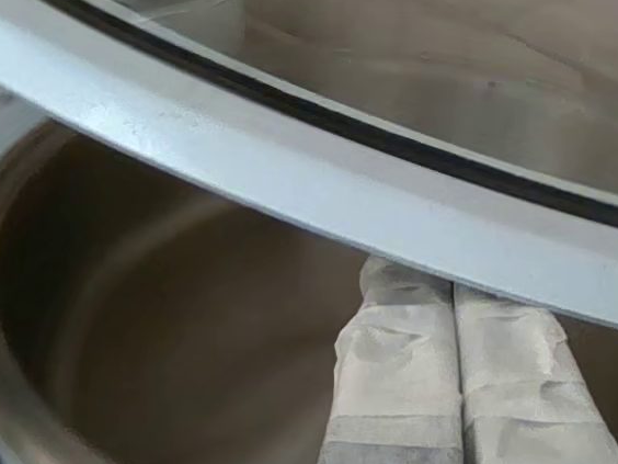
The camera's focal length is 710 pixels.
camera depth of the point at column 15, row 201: 0.272 meters
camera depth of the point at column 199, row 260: 0.367 meters
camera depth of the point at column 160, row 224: 0.365 meters
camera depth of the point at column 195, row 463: 0.285 meters
